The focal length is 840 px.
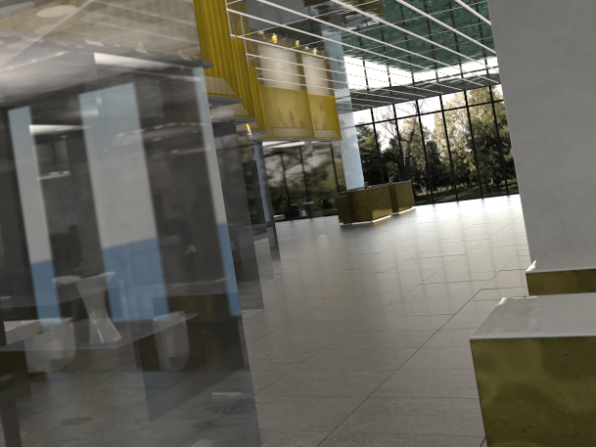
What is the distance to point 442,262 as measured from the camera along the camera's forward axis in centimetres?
2078

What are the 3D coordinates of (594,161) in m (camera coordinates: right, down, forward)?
(3.21, -0.73, 11.22)

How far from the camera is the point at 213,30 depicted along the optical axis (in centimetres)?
1530

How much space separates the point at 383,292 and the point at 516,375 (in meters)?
11.1

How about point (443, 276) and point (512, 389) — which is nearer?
point (512, 389)

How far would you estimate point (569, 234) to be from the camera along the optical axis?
11.4 m

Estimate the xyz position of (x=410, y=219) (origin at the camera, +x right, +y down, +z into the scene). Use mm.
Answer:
(4436, -201, 39060)

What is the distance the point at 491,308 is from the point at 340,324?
2.11 m

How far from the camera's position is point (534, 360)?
5591mm

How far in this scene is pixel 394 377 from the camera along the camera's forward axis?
990cm

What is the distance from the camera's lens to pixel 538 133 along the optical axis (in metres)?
11.4

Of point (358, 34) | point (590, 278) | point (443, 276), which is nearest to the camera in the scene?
point (590, 278)

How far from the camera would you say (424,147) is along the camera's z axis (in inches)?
2014

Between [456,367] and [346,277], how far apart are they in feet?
32.1

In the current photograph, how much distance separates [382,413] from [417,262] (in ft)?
42.9

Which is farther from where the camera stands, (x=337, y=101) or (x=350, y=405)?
(x=337, y=101)

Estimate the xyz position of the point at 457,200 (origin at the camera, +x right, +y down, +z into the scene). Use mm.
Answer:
(8123, -1338, 50901)

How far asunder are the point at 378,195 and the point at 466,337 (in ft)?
102

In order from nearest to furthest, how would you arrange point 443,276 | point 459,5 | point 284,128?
1. point 443,276
2. point 459,5
3. point 284,128

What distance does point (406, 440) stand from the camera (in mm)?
7585

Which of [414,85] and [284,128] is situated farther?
[414,85]

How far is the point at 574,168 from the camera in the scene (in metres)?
11.3

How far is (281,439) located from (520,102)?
5611mm
